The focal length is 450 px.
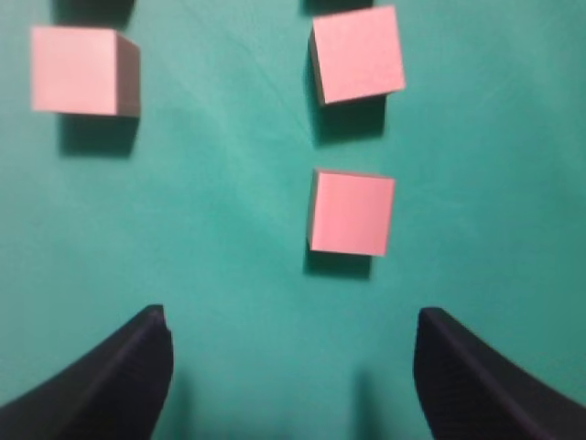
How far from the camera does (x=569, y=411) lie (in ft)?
0.238

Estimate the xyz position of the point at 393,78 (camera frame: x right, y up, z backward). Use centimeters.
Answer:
(3.6, 4.6, -16.6)

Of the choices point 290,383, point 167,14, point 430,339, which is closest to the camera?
point 430,339

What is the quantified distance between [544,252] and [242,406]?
0.513 feet

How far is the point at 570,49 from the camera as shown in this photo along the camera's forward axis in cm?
19.2

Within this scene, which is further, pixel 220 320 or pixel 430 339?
pixel 220 320

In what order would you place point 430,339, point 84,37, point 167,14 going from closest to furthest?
1. point 430,339
2. point 84,37
3. point 167,14

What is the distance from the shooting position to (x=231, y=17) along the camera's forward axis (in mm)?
187

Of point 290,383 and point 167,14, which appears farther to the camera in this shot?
point 290,383

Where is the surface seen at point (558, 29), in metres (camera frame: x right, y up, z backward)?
(0.110, 0.073, -0.190)

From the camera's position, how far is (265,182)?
0.649ft

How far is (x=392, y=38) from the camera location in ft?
0.538

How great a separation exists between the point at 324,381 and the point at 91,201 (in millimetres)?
134

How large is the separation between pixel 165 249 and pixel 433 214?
0.398 feet

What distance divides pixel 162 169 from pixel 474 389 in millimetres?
152

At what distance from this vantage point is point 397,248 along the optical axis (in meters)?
0.203

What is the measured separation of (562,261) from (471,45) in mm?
105

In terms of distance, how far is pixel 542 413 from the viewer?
71 mm

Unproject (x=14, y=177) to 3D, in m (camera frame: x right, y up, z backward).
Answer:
(-0.122, 0.011, -0.197)

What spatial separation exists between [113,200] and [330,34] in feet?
0.379

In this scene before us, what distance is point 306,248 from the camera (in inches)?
7.98

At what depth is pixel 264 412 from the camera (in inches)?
8.44

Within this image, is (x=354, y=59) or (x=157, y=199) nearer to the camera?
(x=354, y=59)
